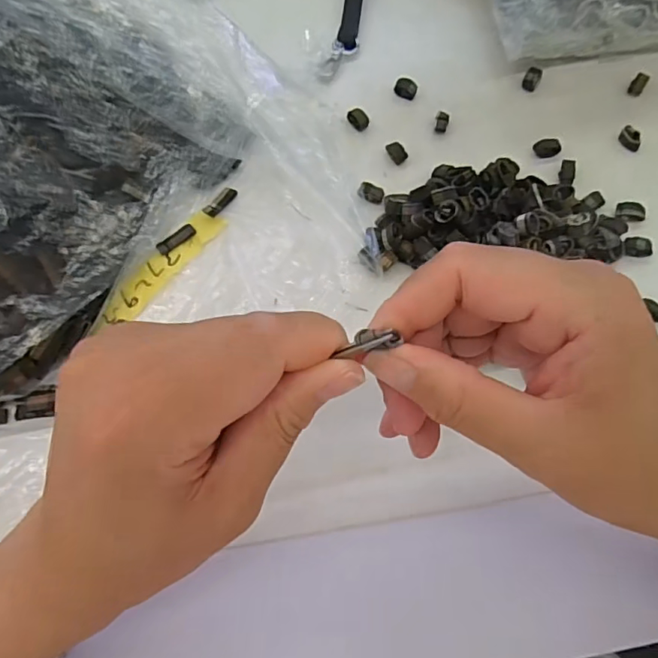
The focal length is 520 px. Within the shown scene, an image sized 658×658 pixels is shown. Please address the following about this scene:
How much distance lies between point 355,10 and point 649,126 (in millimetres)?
258

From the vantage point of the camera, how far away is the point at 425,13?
1.481ft

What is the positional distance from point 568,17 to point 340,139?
0.187 metres

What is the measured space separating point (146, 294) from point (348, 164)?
17.2cm

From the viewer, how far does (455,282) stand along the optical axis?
0.175 m

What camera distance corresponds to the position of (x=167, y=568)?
189 mm

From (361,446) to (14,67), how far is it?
302 millimetres

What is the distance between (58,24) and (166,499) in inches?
12.10

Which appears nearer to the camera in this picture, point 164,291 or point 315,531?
point 315,531

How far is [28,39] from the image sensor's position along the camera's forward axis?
324 millimetres

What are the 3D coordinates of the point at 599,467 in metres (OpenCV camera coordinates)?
(0.087, 0.045, 0.165)

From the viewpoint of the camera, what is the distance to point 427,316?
0.594 feet

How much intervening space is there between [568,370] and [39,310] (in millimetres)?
295

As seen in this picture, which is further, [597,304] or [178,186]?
[178,186]

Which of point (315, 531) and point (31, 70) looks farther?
point (31, 70)

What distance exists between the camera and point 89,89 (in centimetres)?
33.4

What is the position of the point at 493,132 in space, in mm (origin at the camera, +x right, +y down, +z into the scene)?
(125, -148, 395)

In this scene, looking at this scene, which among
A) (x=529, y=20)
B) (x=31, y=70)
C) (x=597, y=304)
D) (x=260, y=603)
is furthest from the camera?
(x=529, y=20)

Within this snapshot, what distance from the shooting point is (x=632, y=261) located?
1.118ft

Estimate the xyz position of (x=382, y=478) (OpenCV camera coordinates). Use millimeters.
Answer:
(30, 84, 292)

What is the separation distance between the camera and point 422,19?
0.448 meters

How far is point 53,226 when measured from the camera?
331 mm

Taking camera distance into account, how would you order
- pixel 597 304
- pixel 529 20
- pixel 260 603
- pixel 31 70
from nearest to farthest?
1. pixel 597 304
2. pixel 260 603
3. pixel 31 70
4. pixel 529 20
